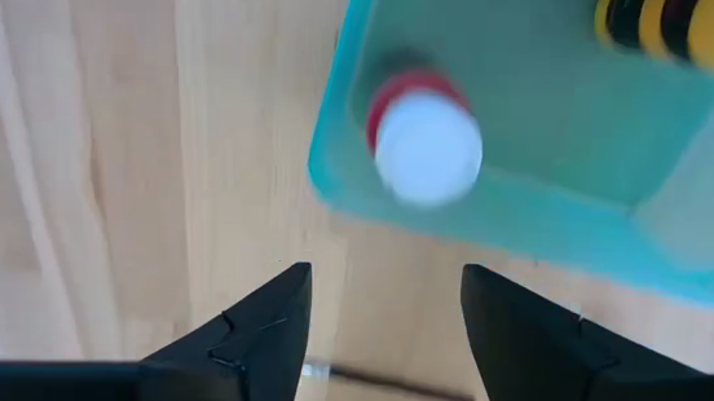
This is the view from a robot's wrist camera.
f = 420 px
What depth does the camera see the white cap at (427, 140) at? Give it in cm. A rough figure will do.
Answer:
About 11cm from the camera.
What depth does the camera see point (630, 292) at? Give it in cm. A rough figure will do.
Answer:
About 25cm from the camera.
What depth does the camera see point (322, 148) at? Give it in cm. A rough figure will do.
Answer:
About 21cm from the camera.
What depth does the camera see point (122, 217) at? Give it in cm. A rough figure will do.
Answer:
About 24cm from the camera.
What depth does the camera see point (525, 351) at? Give it in cm. A rough figure will do.
Answer:
About 7cm from the camera.
What depth does the camera see point (697, 126) at? Give it in cm. A rough figure will do.
Answer:
About 20cm from the camera.
